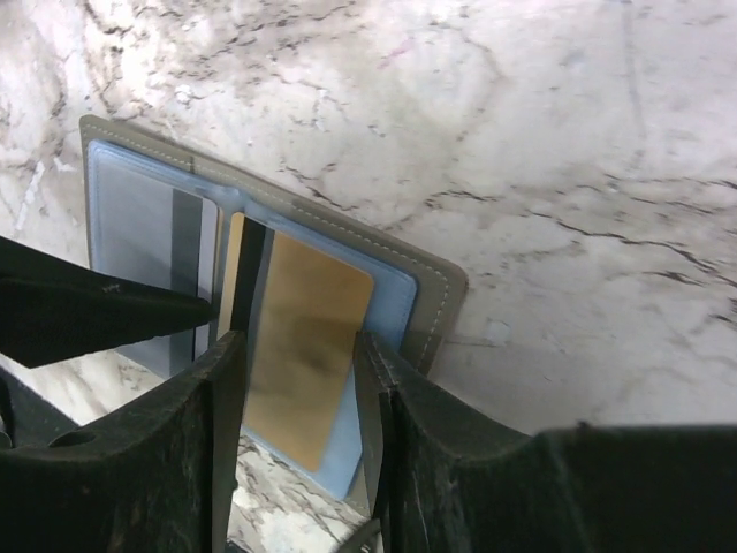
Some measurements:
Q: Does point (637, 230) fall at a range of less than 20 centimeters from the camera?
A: yes
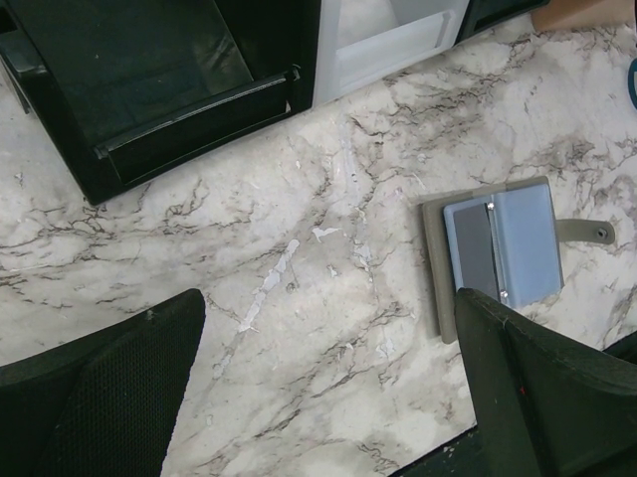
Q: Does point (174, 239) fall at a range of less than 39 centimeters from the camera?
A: yes
